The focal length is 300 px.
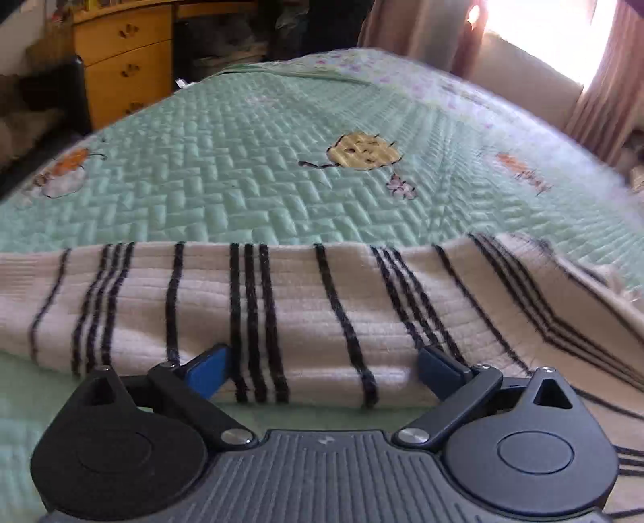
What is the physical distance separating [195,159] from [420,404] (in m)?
0.25

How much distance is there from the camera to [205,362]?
0.11m

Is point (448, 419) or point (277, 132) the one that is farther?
point (277, 132)

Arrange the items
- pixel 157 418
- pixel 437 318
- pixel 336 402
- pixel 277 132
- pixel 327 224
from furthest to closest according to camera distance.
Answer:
pixel 277 132
pixel 327 224
pixel 437 318
pixel 336 402
pixel 157 418

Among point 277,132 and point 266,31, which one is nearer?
point 277,132

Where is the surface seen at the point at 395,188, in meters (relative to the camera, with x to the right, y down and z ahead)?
(0.060, -0.078, 0.249)

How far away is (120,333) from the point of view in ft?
0.41

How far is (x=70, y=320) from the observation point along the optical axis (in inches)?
4.71

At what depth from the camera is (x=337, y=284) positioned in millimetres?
164

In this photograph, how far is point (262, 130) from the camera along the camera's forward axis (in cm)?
27.7

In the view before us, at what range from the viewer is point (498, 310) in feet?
0.58

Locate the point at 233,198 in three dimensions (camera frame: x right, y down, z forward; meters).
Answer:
(-0.067, -0.057, 0.205)

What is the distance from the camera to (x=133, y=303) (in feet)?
0.44

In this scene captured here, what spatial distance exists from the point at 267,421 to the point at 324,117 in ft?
1.08

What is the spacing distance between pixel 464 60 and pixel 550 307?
6.715 ft

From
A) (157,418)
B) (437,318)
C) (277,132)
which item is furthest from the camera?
(277,132)

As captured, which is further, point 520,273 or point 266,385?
point 520,273

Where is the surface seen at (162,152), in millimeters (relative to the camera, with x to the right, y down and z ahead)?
(-152, -116, 230)

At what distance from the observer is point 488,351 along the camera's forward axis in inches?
6.06

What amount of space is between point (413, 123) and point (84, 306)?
17.06 inches

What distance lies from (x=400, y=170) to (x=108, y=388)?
284 millimetres

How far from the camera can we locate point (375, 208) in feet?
0.74

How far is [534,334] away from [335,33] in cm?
193.3
